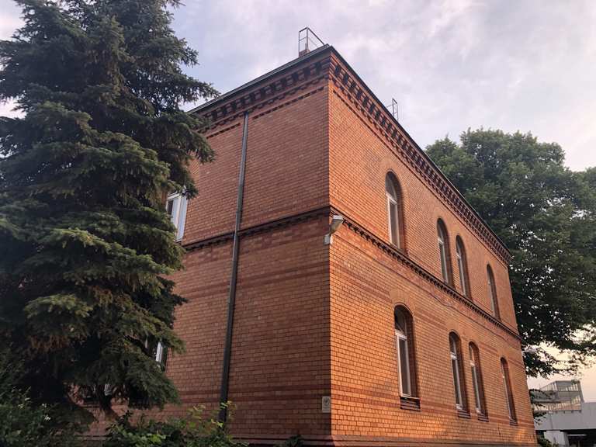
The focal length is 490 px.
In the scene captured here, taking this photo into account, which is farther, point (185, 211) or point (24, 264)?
point (185, 211)

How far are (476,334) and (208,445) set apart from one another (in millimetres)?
11095

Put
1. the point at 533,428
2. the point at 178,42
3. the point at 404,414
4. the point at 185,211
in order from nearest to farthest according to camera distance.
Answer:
the point at 178,42 < the point at 404,414 < the point at 185,211 < the point at 533,428

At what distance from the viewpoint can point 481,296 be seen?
1727cm

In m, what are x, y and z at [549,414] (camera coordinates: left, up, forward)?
(-21.97, -16.74, 42.72)

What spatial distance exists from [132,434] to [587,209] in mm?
25711

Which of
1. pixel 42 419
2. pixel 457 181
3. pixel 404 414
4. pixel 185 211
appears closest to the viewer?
pixel 42 419

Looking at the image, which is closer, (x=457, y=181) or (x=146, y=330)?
(x=146, y=330)

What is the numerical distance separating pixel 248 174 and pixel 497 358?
11352 millimetres

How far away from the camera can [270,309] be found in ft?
30.5

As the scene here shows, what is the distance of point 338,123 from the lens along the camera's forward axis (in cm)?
1075

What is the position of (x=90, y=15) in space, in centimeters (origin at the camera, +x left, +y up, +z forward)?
(345, 345, 812)

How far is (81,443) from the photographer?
6148 millimetres

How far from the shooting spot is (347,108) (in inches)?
444

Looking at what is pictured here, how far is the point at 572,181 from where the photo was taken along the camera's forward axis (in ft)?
83.3

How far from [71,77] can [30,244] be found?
2.77 metres

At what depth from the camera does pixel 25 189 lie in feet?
21.9

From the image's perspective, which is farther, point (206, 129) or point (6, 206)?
point (206, 129)

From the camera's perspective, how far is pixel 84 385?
6172 millimetres

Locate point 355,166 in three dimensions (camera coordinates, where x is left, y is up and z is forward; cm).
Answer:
(-130, 128, 1098)

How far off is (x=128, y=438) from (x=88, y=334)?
1.39m

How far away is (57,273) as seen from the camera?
240 inches

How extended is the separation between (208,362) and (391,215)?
19.6 feet
